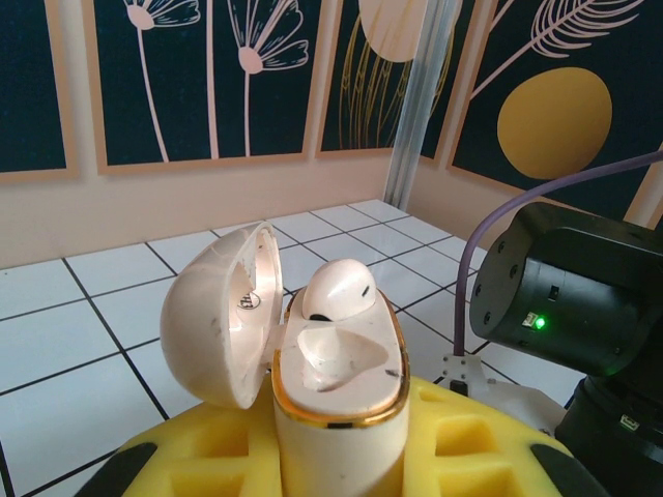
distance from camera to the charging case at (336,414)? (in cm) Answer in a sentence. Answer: The depth of the charging case at (336,414) is 5.7 centimeters.
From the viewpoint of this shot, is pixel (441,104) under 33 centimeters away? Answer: No
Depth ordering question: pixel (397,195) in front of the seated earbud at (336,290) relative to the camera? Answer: No
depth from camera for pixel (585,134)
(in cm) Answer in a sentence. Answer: Pixel (585,134) appears at a camera distance of 64.4 centimeters.
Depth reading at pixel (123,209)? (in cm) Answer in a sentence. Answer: The picture puts pixel (123,209) at a depth of 52.6 centimeters.
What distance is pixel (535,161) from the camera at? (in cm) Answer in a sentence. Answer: The distance from the camera to pixel (535,161) is 70.6 centimeters.
